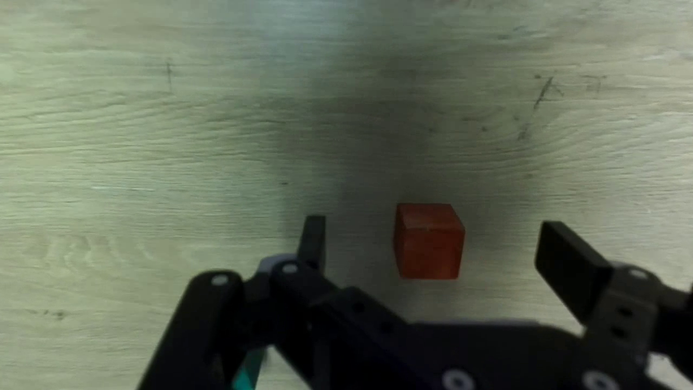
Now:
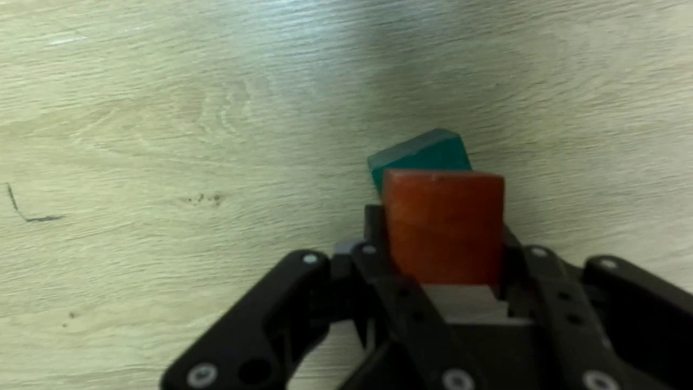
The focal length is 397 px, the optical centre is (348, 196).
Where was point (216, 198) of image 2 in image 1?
[61, 313]
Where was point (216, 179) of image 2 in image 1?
[61, 300]
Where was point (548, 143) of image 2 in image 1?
hidden
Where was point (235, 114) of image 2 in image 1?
[79, 258]
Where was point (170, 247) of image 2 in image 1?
[19, 341]
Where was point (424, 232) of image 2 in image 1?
moved
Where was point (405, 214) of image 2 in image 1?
moved
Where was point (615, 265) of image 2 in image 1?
on the gripper
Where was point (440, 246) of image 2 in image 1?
moved
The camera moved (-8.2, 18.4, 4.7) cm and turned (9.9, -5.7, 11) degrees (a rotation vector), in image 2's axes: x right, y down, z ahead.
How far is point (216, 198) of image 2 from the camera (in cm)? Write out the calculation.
Same point in image 1: (61, 313)
Lens distortion: small
With the camera's turn undone = (61, 313) rotated by (-9.9, 5.7, -11) degrees = (131, 433)
Disparity in y = 433 − 198 = 235 px
Pixels from centre = 433 − 196 = 237 px
Depth = (focal length × move down − pixels from centre × move ahead) / disparity = (397 × 18.4 − 237 × 4.7) / 235 = (7304.8 − 1113.9) / 235 = 6190.9 / 235 = 26.3 cm
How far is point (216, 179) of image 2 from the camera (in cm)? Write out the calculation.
Same point in image 1: (61, 300)
Lens distortion: small
With the camera's turn undone = (61, 300) rotated by (-9.9, 5.7, -11) degrees = (130, 419)
Disparity in y = 419 − 179 = 240 px
Pixels from centre = 419 − 196 = 223 px
Depth = (focal length × move down − pixels from centre × move ahead) / disparity = (397 × 18.4 − 223 × 4.7) / 240 = (7304.8 − 1048.1) / 240 = 6256.7 / 240 = 26.1 cm
